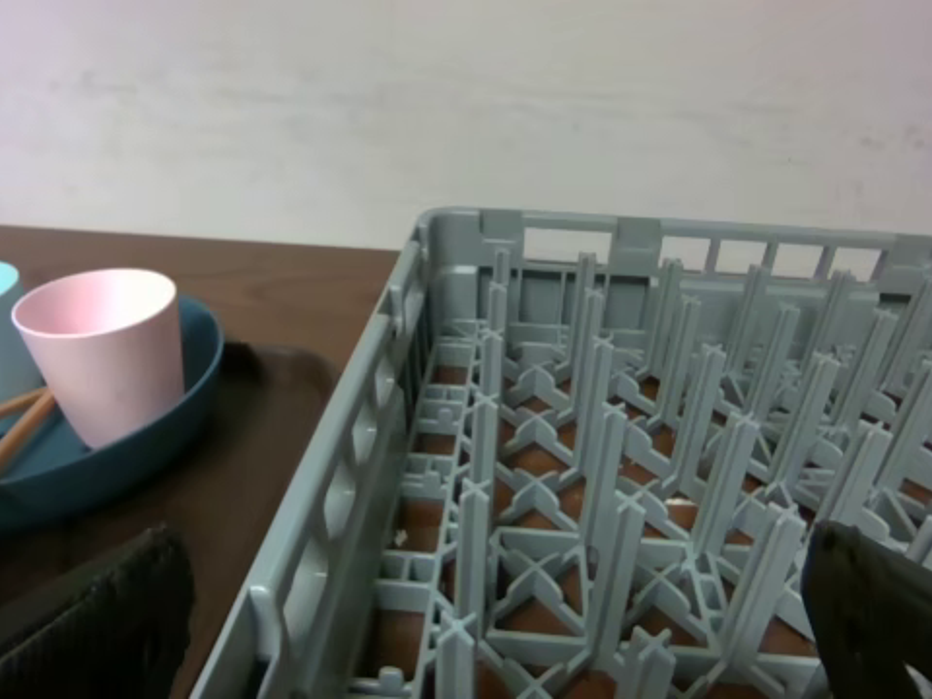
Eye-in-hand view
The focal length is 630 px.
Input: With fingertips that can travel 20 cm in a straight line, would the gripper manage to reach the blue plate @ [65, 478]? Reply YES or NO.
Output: NO
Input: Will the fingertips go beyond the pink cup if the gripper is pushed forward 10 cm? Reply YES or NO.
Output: NO
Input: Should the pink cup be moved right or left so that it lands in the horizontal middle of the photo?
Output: right
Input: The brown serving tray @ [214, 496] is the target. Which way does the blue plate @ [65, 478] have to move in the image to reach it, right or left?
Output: right
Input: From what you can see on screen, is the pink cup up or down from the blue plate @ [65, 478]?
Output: up
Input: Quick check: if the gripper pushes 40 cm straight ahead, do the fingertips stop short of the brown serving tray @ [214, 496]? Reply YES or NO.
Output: NO
